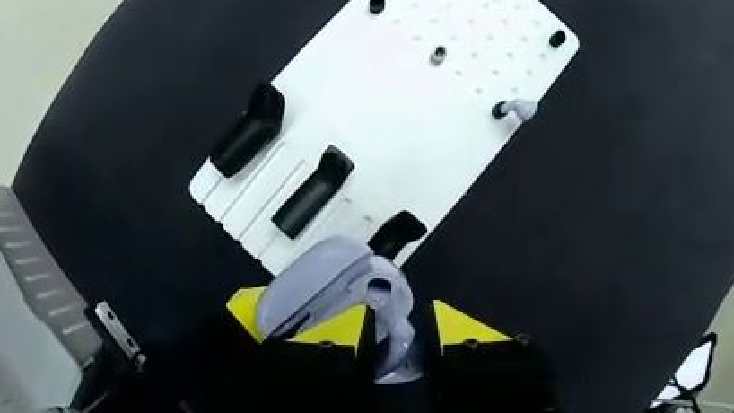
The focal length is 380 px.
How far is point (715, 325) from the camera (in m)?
0.725
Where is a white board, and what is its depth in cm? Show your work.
Location: (417, 128)
Edges: (307, 44), (463, 192)
Size in the image = √((463 − 307)² + (192 − 44)²) = 215 px
Real size ≈ 15.9 cm
Depth = focal length × real size ÷ size in the image = 380 × 15.9 ÷ 215 = 28.1 cm
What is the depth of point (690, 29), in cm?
29.9
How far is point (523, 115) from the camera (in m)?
0.247
